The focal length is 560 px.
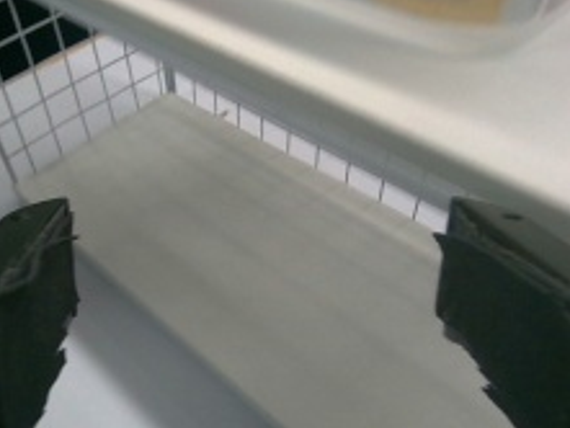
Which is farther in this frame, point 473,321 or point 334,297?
point 334,297

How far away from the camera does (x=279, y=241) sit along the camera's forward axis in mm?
347

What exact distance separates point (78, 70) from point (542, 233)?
1.606 feet

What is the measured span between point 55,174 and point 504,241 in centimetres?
36.1

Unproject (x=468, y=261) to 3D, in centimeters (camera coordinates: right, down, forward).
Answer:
(2.9, 0.8, 9.5)

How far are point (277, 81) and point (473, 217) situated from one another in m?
0.066

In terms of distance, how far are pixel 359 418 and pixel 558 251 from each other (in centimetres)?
20.6

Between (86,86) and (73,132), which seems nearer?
(73,132)

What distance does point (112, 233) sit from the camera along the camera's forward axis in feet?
1.151

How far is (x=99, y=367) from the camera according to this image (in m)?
0.303

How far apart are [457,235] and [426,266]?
243 mm

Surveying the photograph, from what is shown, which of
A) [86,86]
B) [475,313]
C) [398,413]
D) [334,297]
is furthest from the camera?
[86,86]

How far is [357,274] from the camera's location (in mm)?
329

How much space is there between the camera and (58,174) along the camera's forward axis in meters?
0.389

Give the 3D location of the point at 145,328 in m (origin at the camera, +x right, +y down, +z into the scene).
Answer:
(-0.081, 0.067, 0.320)

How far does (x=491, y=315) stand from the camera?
9.1 centimetres

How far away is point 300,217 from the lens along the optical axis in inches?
14.18

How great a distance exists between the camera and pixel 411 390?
0.281 meters

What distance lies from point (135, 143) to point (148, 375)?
0.186 meters

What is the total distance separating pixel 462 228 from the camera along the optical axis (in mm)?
97

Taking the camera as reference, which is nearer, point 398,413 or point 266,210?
point 398,413

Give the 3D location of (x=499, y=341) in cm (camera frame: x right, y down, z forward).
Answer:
(3.2, 1.9, 8.9)

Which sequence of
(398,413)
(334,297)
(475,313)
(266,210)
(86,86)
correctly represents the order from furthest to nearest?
(86,86) → (266,210) → (334,297) → (398,413) → (475,313)
